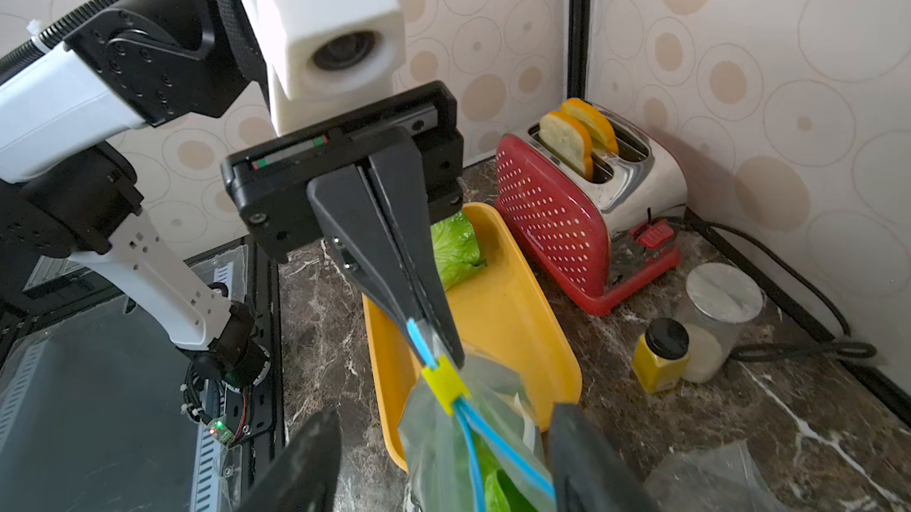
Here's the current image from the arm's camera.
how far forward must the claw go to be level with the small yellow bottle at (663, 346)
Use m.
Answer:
0.271 meters
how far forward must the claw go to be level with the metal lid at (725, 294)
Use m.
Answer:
0.273 meters
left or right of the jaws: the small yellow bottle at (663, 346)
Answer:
Right
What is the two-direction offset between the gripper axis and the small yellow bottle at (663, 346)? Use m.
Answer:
0.245 meters to the right, 0.245 meters down
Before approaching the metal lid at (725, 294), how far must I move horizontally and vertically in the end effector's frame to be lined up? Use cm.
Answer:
29.6 centimeters to the right, 17.9 centimeters down
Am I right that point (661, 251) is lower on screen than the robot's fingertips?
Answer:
No
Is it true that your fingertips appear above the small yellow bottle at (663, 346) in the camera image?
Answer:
No
